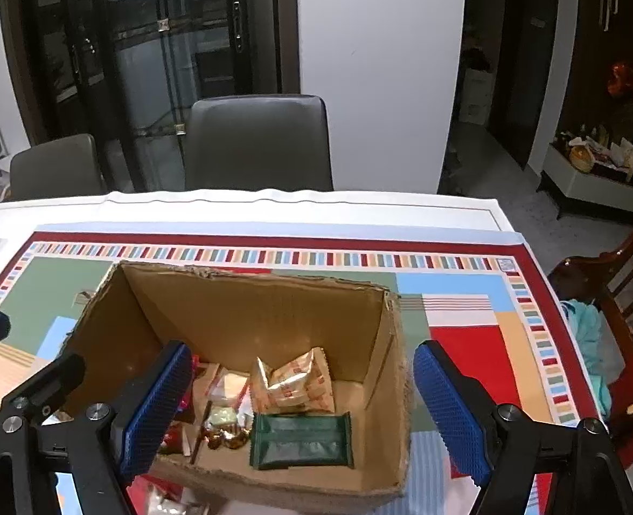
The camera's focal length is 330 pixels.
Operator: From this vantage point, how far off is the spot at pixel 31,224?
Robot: 557 mm
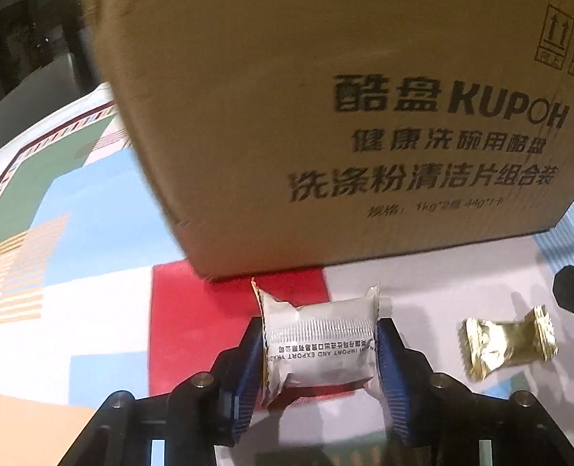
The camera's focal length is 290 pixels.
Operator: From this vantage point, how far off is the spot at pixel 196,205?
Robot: 105 mm
